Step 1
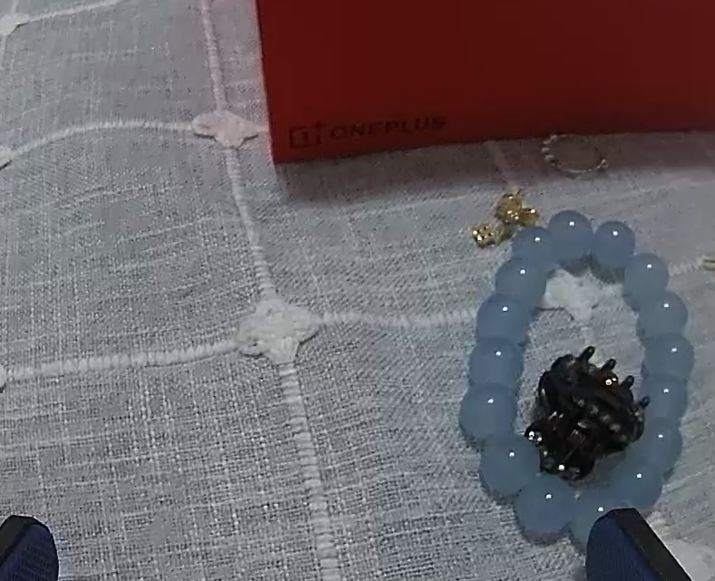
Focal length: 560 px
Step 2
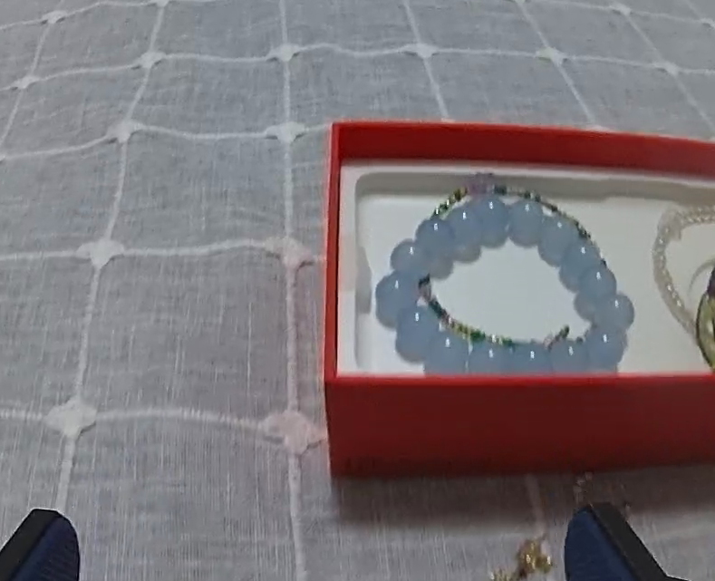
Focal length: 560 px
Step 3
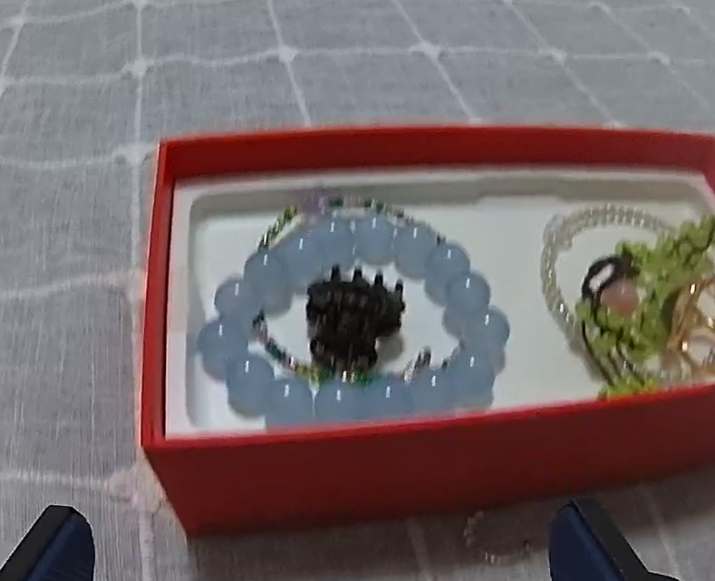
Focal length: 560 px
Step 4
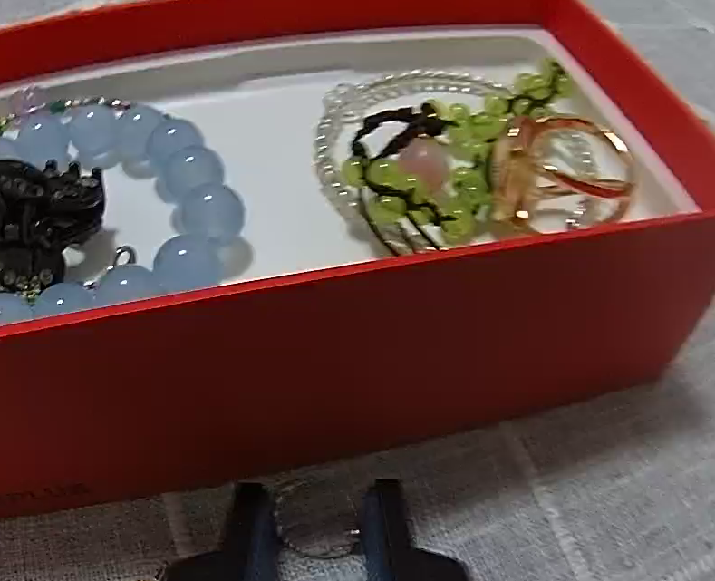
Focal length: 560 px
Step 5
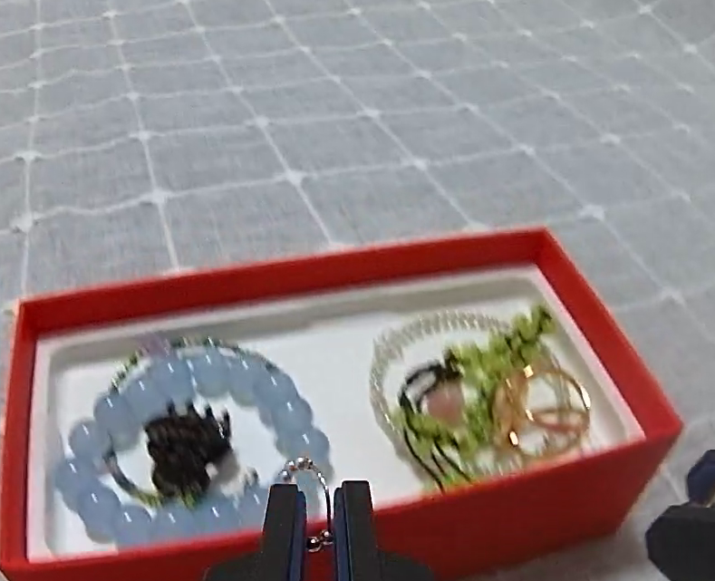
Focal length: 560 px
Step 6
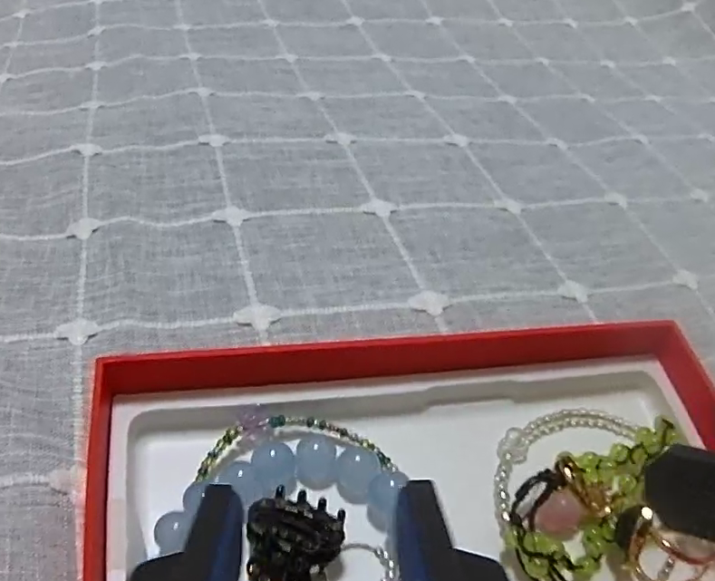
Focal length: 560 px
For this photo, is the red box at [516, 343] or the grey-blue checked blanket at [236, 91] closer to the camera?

red box

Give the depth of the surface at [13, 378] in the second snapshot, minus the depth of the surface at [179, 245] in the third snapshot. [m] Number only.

0.034

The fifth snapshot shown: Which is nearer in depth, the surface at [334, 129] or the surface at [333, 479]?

surface at [333, 479]

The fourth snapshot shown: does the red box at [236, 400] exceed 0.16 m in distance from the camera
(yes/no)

No.

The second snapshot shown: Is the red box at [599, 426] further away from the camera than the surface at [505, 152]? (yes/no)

No.

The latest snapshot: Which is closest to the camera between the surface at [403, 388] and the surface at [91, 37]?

surface at [403, 388]

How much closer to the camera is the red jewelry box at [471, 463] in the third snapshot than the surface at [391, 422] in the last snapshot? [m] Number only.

0.041

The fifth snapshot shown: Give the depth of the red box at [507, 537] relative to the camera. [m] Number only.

0.172

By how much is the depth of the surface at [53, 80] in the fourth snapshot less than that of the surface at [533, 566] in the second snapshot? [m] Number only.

0.033

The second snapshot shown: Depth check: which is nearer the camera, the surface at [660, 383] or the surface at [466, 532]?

surface at [660, 383]

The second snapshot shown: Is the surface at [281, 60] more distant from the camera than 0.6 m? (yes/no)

No.

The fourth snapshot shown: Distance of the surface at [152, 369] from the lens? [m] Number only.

0.092

